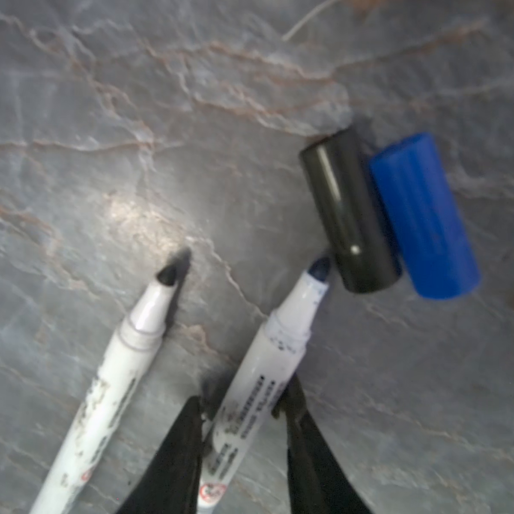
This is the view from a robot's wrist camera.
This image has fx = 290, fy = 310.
**Question:** If the image were rotated a full 360 degrees, which side would the blue cap located at (424, 218) be on, left or right?
**Answer:** Right.

**Question:** From the camera's view, if the gripper moved a little rightward, would the space between it and the blue cap located at (424, 218) get larger or smaller?
**Answer:** Smaller.

**Question:** Which way, right or left, should the view swing so the shot moves off the black-tipped pen located at (117, 378) and onto the blue-tipped pen located at (276, 351)?
**Answer:** Right.

**Question:** With 12 o'clock as straight ahead, which is closer to the direction of the black-tipped pen located at (117, 378) for a viewer at the camera looking where it looks: 3 o'clock or 9 o'clock?
**Answer:** 9 o'clock.

